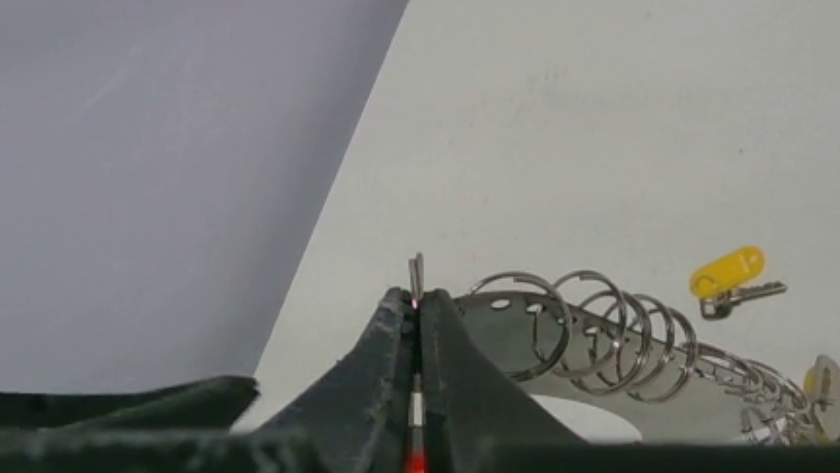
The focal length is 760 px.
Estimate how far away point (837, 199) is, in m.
0.44
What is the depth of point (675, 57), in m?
0.58
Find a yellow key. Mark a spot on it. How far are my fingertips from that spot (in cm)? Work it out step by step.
Where the fingertips would meet: pixel (419, 309), depth ~ 14.9 cm
Yellow key: pixel (737, 267), depth ~ 46.7 cm
Ahead = object depth - fingertip depth = 46.7 - 14.9 = 31.8 cm
Right of the fingertips ~ 19.4 cm
Down from the fingertips ~ 1.2 cm
Straight-line distance = sqrt(ahead**2 + right**2 + down**2) = sqrt(31.8**2 + 19.4**2 + 1.2**2) = 37.3 cm
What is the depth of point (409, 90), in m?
0.81
